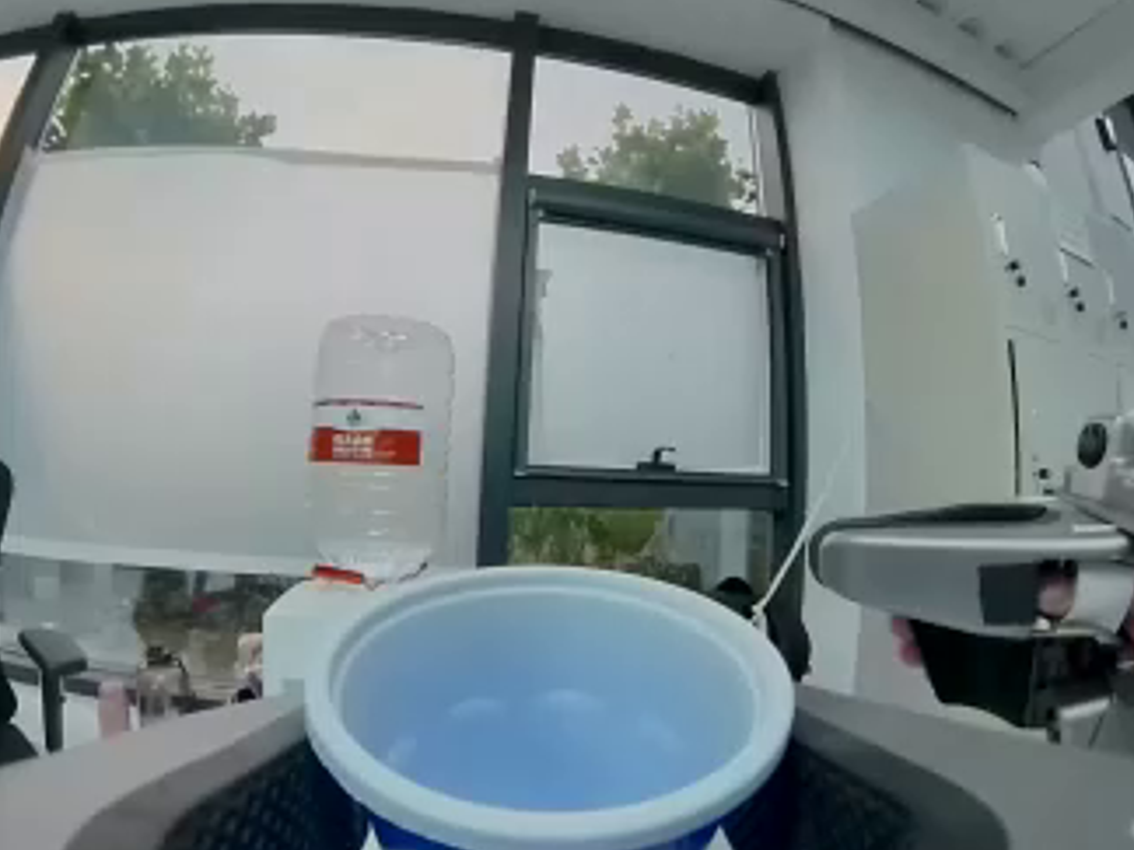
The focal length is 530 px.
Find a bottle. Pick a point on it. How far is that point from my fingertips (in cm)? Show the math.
Where the fingertips would meet: at (570, 687), depth ≈ 11.0 cm
Bottle: at (383, 372), depth ≈ 80.1 cm
Forward = object depth − fingertip depth = 80.1 − 11.0 = 69.1 cm
Right of the fingertips ≈ -24.4 cm
Down from the fingertips ≈ -16.7 cm
Total distance = √(forward² + right² + down²) = √(69.1² + (-24.4)² + (-16.7)²) = 75.2 cm
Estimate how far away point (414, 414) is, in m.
0.814
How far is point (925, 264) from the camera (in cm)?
103.3
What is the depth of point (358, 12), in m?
1.403
